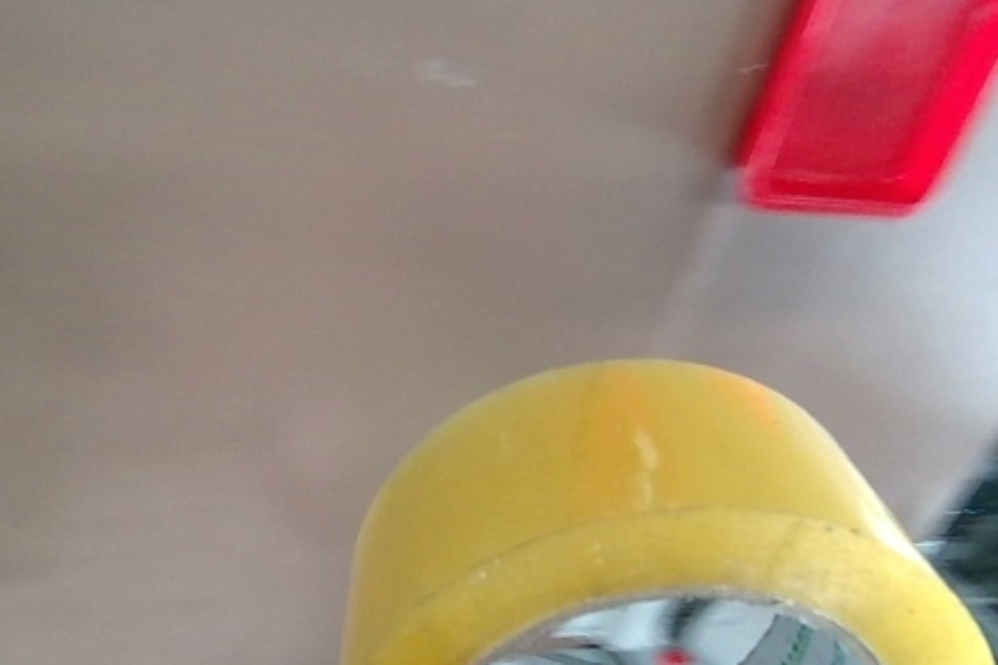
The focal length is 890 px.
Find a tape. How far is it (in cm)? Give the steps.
Location: (588, 487)
Edge pixels: (344, 634), (981, 641)
Size in the image = sqrt((981 - 344)^2 + (641 - 634)^2) = 637 px
Physical size ≈ 9.8 cm
Depth = focal length * physical size / size in the image = 890 * 9.8 / 637 = 13.7 cm
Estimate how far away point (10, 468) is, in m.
0.605
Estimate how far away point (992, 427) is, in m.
1.325
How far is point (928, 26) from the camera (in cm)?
76.1
